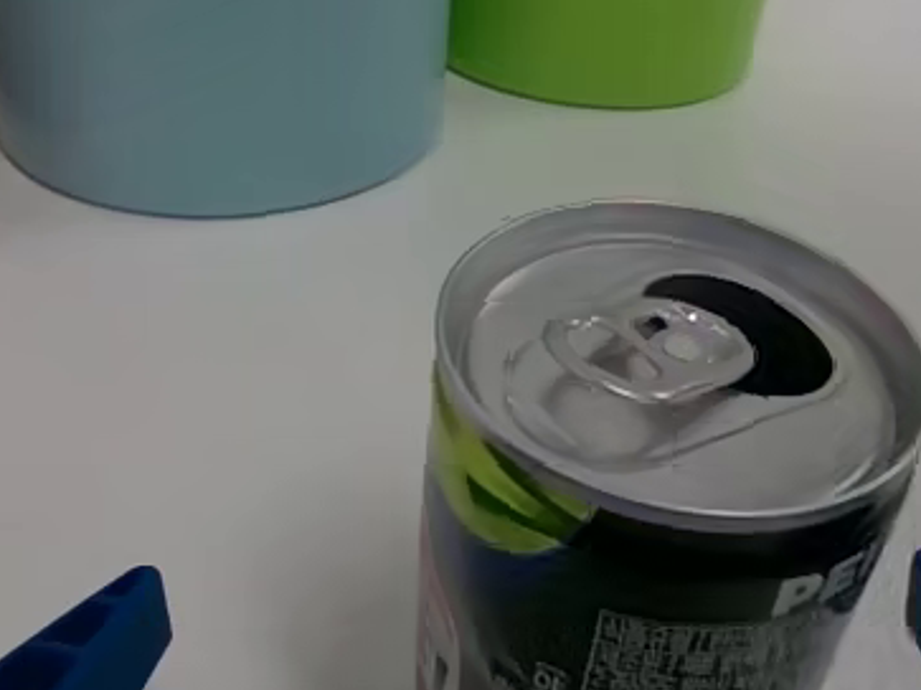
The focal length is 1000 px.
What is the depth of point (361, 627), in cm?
18.9
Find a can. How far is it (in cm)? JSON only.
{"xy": [650, 501], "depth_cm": 8.9}
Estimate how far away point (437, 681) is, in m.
0.122
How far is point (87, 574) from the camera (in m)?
0.194
